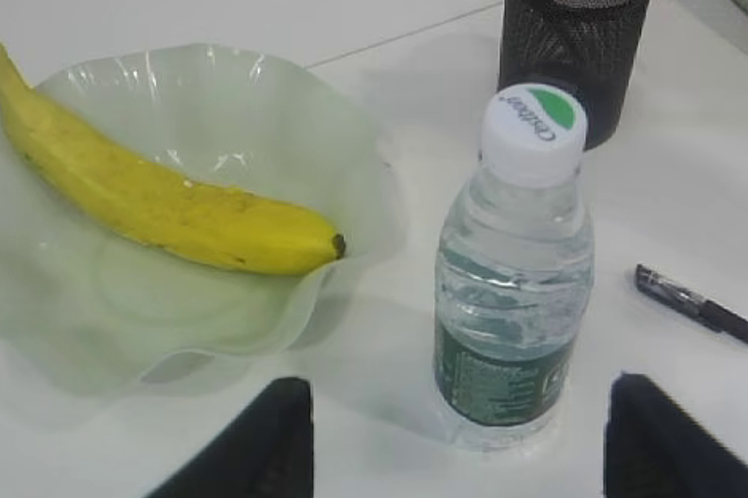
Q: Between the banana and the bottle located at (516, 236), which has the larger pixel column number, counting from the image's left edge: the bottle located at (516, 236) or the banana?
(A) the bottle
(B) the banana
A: (A) the bottle
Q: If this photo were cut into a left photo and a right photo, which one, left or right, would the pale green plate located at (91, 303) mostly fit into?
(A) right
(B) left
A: (B) left
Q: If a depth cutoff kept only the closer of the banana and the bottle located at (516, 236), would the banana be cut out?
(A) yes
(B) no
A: (A) yes
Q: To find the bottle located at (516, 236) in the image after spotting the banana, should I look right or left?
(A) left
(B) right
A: (B) right
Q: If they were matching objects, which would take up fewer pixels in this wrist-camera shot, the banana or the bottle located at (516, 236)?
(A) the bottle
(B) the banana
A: (B) the banana
